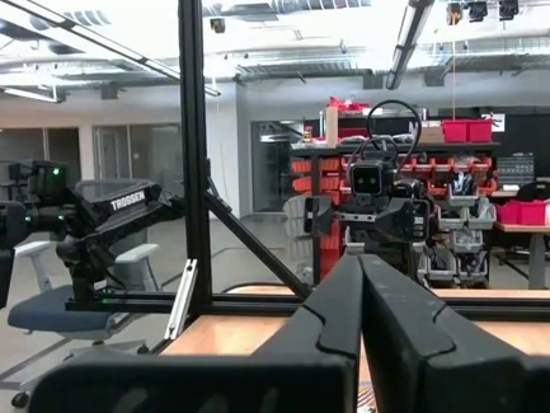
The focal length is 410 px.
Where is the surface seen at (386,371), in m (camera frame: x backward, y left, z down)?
(-0.077, -0.021, 0.032)

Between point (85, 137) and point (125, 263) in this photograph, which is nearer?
point (125, 263)

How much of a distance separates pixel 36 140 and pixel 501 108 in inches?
224.41

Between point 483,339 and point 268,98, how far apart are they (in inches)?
212.18

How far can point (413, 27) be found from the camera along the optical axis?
11.358 ft

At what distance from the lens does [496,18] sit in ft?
13.17

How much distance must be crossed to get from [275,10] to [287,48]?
724mm

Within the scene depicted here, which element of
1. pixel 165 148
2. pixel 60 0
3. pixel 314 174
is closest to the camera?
pixel 314 174

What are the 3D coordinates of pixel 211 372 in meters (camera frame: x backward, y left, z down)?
(-0.036, 0.005, 0.014)

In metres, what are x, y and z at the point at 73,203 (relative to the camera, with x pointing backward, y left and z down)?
(-0.810, 0.376, -0.005)

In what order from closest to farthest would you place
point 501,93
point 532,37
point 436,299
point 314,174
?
point 436,299 → point 314,174 → point 532,37 → point 501,93

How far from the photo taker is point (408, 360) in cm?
6.4

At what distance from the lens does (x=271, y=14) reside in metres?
3.97

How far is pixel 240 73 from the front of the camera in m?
5.13

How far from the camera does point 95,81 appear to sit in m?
5.33

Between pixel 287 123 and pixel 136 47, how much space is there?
6.291 feet

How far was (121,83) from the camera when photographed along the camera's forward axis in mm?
5366

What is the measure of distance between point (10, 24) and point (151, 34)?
123.6cm

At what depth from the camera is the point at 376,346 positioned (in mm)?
84

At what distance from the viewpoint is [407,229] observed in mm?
535

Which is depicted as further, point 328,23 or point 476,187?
point 328,23

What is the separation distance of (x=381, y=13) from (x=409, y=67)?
1.08 m
